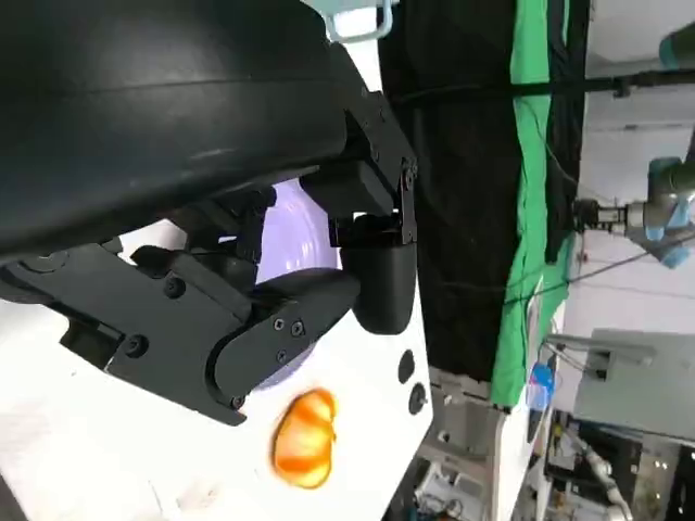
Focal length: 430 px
Question: What's the distance to point [535, 111] from the camera position?
Answer: Around 87.9 cm

Question: Distance from camera: which is greater, point [70, 442] or point [456, 420]?
Answer: Point [456, 420]

Question: Which is more close to camera, point [220, 498] or point [564, 354]?
Answer: Point [220, 498]

Question: Do you think point [254, 424] or point [58, 415] is closer to the camera?
Answer: Point [58, 415]

